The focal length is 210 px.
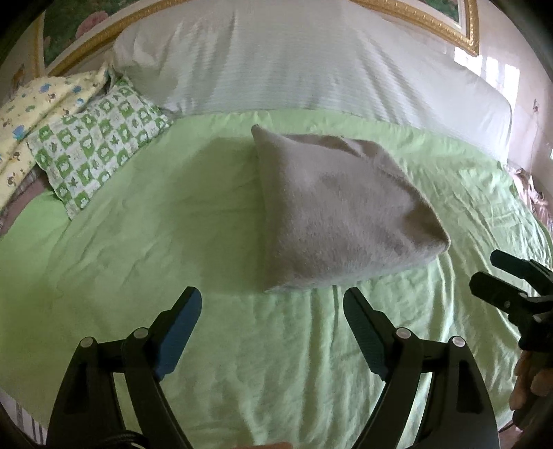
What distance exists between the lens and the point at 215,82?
1.312 feet

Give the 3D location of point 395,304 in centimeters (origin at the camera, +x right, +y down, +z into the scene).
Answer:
(14.3, 8.5, 21.0)

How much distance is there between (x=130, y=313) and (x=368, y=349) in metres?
0.243

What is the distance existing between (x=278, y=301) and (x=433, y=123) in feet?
2.135

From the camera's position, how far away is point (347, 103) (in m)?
0.438

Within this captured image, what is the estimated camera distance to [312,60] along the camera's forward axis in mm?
360

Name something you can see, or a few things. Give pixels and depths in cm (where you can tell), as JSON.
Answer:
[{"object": "large white striped bolster", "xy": [311, 65], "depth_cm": 37.0}, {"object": "grey fleece garment", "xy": [341, 214], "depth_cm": 21.7}, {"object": "light green sheet", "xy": [145, 235], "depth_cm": 27.0}, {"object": "green-and-white patterned pillow", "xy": [93, 152]}, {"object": "yellow printed pillow", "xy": [31, 114]}]

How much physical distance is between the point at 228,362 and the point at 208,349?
0.074ft

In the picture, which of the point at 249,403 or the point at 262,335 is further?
the point at 262,335

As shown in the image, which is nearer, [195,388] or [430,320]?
[195,388]

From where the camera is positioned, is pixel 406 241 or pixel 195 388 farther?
pixel 406 241

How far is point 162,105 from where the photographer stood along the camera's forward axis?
0.437 meters

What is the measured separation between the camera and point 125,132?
0.371m

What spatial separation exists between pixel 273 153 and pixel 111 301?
29.0 cm

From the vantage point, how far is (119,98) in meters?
0.344

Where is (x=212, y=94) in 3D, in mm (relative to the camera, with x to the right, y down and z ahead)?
(-149, -335, 423)

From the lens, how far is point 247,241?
26.4 cm

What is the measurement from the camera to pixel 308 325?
0.196 meters
